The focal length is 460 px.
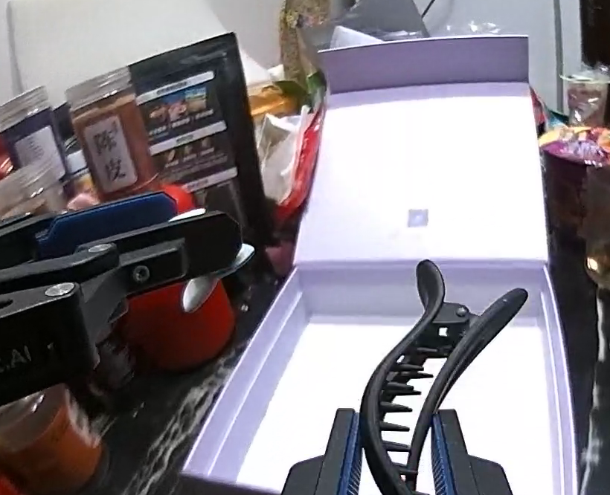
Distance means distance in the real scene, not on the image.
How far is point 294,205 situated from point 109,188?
0.587 feet

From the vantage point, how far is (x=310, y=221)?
43.3 cm

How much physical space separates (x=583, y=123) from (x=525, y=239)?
47.7 cm

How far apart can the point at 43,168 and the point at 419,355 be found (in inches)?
12.37

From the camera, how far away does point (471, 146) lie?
40.9 centimetres

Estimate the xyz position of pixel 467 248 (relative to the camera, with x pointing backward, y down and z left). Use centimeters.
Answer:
(-36.3, 0.0, -13.4)

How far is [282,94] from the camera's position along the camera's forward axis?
0.678 meters

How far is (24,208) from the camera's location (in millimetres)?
301

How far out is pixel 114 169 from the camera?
35.5 centimetres

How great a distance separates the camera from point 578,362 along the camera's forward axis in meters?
0.306

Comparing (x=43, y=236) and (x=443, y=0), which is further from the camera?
(x=443, y=0)

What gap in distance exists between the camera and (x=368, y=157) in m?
0.444

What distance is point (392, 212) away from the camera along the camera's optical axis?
0.404m

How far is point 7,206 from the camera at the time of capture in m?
0.297

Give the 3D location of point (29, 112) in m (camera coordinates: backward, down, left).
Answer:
(-0.360, -0.130, 0.262)

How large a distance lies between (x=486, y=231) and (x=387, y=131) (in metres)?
0.154

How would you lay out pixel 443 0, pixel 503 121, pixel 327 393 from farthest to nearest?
pixel 443 0 > pixel 503 121 > pixel 327 393

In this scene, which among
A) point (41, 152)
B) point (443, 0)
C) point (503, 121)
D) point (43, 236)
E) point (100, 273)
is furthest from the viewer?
point (443, 0)

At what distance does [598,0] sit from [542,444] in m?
3.775

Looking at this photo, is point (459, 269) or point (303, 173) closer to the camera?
point (459, 269)

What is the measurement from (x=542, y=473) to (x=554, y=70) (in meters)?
0.910

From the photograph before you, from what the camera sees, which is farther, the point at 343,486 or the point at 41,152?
the point at 41,152

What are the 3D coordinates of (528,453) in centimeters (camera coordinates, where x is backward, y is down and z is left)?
(-24.9, 13.4, -14.2)
